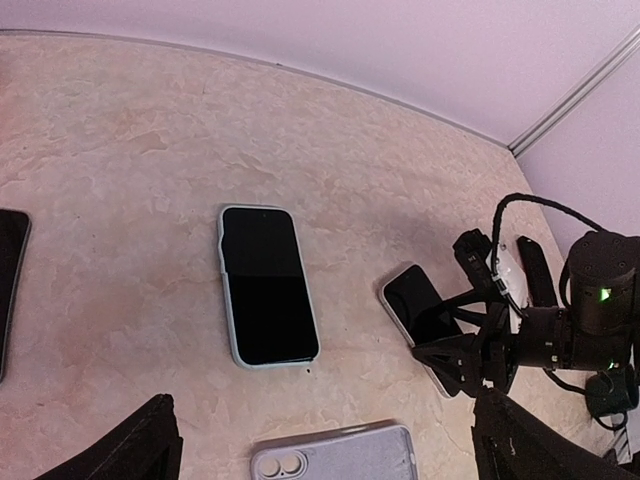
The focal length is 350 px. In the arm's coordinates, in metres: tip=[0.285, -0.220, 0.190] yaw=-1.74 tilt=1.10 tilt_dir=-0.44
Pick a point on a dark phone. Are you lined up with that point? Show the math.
Dark phone: at (14, 222)
Going straight down, the gripper lands at: (214, 428)
Gap right in the image ≈ -0.200 m
Gap up in the image ≈ 0.128 m
Image right, in the arm's axes = (cos(yaw), sin(yaw)) = (cos(-1.74), sin(-1.74)) = (-0.168, -0.986)
Image up, in the arm's axes = (-sin(yaw), cos(yaw)) = (0.986, -0.168)
Move = gap right × image right + gap up × image up = -0.200 × (-0.168, -0.986) + 0.128 × (0.986, -0.168) = (0.160, 0.176) m
Target = tip + move = (0.285, -0.220) + (0.160, 0.176) = (0.445, -0.044) m
Distance to move = √(0.160² + 0.176²) = 0.238 m
Lined up (within 0.02 m)? 0.238 ≥ 0.02, so no
